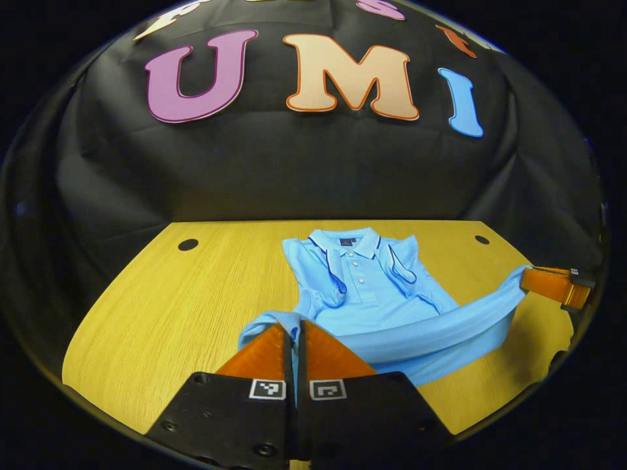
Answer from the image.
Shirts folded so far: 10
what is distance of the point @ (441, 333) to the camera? about 16.8cm
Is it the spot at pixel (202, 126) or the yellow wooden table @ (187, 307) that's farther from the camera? the spot at pixel (202, 126)
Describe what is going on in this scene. A light blue polo shirt is spread out with its collar facing away from the camera, and a gripper with orange fingers is holding its lower edge. Another orange gripper at the right holds a different part of the shirt, stretching it. Behind it hangs a black cloth with large colorful letters on it.
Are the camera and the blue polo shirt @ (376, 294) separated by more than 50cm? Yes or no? no
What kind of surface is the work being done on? It is a yellowish wood-grain tabletop.
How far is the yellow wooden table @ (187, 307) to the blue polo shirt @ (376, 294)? about 30.3cm
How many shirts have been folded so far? 10 shirts
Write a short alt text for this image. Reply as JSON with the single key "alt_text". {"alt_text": "Two orange-tipped grippers holding a light blue polo shirt on a wooden table in front of a black backdrop with colorful letters"}
